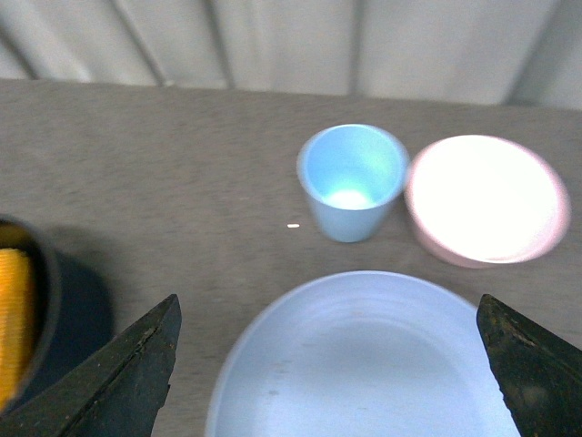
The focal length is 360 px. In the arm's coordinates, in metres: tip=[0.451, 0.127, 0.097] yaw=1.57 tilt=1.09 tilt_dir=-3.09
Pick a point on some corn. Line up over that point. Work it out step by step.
Corn: at (16, 287)
Going straight down, the gripper lands at: (329, 394)
Gap right in the picture ≈ -0.228 m
Gap up in the picture ≈ 0.066 m
Picture right, in the arm's axes = (cos(yaw), sin(yaw)) = (cos(1.57), sin(1.57)) = (0.001, 1.000)
Picture up, in the arm's axes = (-sin(yaw), cos(yaw)) = (-1.000, 0.001)
Move = gap right * picture right + gap up * picture up = -0.228 * (0.001, 1.000) + 0.066 * (-1.000, 0.001) = (-0.066, -0.228) m
Target = tip + move = (0.451, 0.127) + (-0.066, -0.228) = (0.385, -0.101) m
Distance to move = sqrt((-0.066)^2 + (-0.228)^2) = 0.237 m
Lined up before moving (within 0.02 m)? 0.237 >= 0.02, so no
